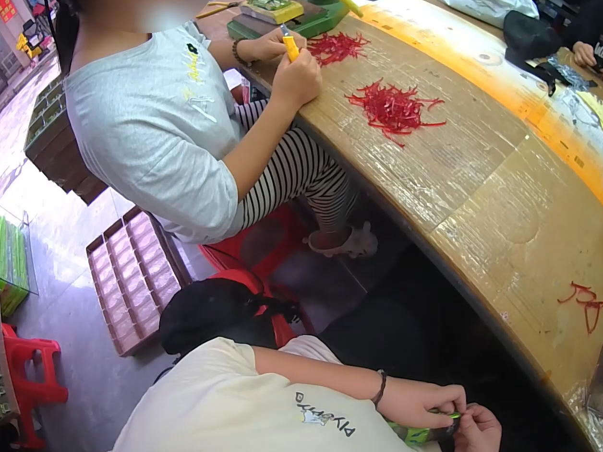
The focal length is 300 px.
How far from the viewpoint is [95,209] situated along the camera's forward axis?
1.619 metres

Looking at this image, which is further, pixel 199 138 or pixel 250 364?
pixel 199 138

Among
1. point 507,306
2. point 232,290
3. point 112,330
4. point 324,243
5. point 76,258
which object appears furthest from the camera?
point 76,258

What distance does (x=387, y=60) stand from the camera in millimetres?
511

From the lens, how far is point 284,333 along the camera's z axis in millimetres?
726

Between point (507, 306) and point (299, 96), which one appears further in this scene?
point (299, 96)

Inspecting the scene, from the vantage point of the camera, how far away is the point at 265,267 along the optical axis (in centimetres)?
105.2

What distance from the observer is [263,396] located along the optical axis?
0.235 m

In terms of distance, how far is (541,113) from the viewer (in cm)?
40.6

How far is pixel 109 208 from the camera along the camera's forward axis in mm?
1600

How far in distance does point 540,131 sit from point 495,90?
4.78 inches

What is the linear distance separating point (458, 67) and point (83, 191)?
3.643 ft

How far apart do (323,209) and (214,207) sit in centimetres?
41.8

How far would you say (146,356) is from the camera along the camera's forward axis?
1.129 m

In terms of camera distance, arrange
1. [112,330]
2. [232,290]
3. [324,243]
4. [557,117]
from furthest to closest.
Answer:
[112,330], [324,243], [232,290], [557,117]

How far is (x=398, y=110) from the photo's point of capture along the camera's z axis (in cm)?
43.2

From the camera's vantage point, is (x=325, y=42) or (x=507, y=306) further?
(x=325, y=42)

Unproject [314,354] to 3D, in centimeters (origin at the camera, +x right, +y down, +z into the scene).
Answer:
(2.2, 22.9, 49.2)

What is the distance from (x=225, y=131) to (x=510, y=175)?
470 mm

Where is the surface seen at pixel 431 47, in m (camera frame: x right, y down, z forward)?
(0.285, -0.394, 0.519)

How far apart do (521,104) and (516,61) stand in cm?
16.4

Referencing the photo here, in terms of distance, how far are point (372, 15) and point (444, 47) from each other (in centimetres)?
21.9

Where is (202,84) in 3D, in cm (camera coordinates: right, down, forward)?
(-16.5, -23.2, 42.9)
